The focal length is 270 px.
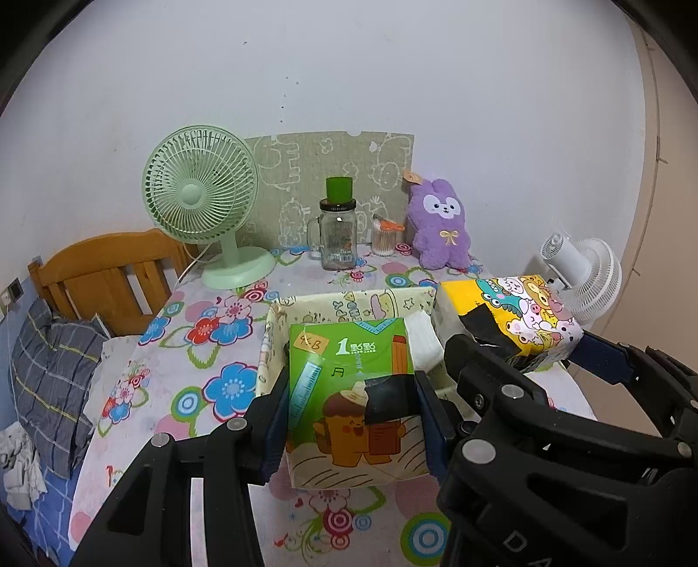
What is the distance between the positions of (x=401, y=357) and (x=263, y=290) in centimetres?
43.2

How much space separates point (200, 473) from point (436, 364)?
24.5 cm

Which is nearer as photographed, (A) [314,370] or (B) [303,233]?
(A) [314,370]

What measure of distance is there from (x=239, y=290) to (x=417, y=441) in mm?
485

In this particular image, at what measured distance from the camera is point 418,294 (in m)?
0.31

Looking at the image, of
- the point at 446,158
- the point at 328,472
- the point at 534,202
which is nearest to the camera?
the point at 328,472

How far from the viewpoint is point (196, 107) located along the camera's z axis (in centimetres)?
41.8

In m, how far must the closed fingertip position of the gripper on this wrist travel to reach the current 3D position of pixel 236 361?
0.27

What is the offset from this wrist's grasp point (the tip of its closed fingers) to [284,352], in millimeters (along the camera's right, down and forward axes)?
(-74, 17, 154)

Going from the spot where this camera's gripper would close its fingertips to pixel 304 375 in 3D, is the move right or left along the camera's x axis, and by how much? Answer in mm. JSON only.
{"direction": "left", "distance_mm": 18}

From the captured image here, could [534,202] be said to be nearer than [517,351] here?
No

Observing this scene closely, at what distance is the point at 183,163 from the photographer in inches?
12.36

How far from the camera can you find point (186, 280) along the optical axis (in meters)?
0.53

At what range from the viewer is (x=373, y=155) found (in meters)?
0.55

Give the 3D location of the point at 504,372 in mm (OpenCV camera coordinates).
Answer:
(49, 22, 74)

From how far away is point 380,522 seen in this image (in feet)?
0.60

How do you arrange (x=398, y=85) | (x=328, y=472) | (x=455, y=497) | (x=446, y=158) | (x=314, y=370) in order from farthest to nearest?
(x=446, y=158) → (x=398, y=85) → (x=314, y=370) → (x=328, y=472) → (x=455, y=497)

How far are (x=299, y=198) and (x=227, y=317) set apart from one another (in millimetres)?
334

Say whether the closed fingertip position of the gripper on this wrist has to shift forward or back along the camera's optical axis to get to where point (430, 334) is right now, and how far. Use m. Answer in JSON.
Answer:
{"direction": "forward", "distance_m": 0.147}

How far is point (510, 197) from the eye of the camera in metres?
0.62

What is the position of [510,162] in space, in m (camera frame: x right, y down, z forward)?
(0.430, -0.388, 0.561)

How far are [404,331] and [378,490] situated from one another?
0.19 metres

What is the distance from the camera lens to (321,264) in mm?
556

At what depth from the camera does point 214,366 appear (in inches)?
13.26

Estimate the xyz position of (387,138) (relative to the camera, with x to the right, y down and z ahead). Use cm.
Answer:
(8.2, -38.0, 52.8)

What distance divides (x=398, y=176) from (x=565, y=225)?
628 mm
